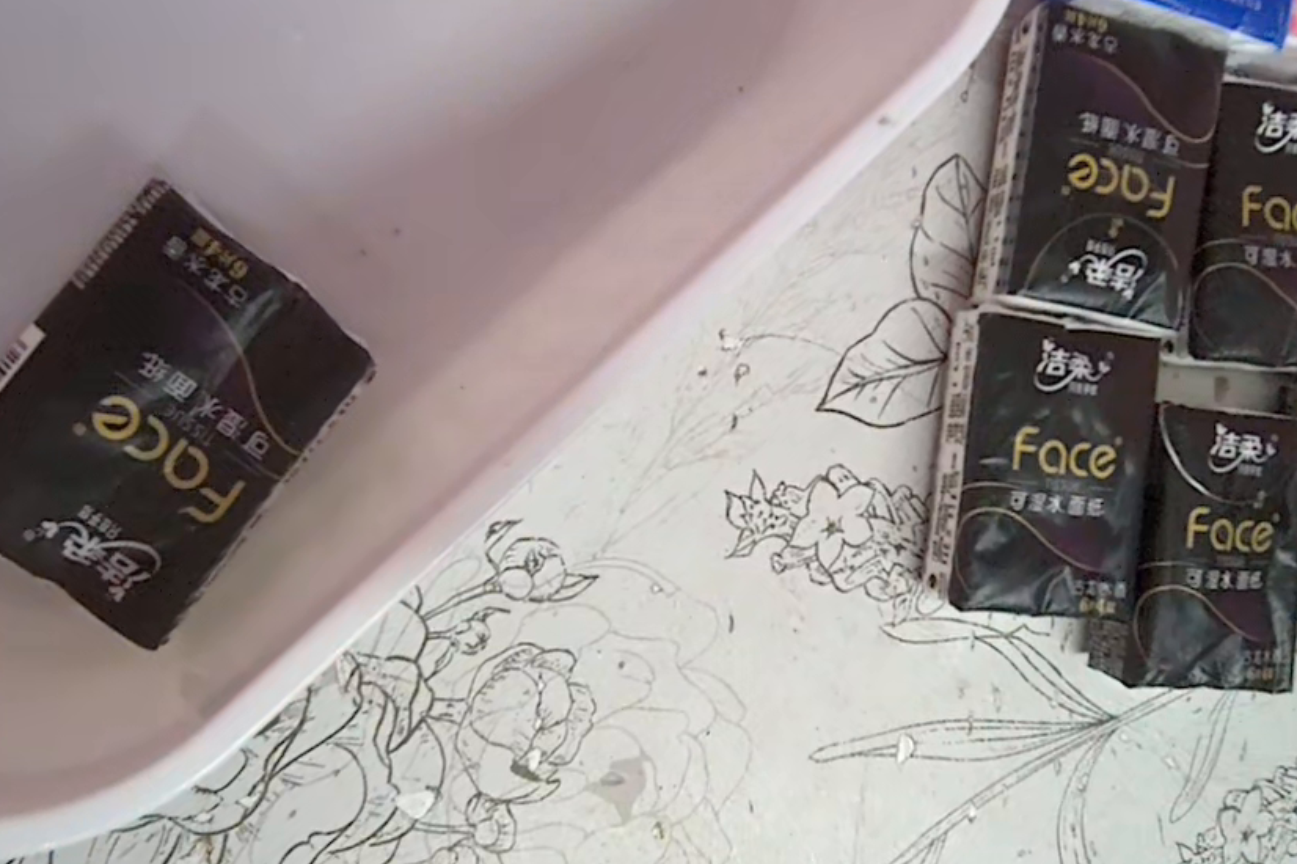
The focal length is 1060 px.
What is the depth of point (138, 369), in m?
0.179
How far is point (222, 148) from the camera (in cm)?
20.3
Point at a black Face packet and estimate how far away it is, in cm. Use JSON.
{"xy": [1101, 146], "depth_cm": 23.3}
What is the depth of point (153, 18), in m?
0.199
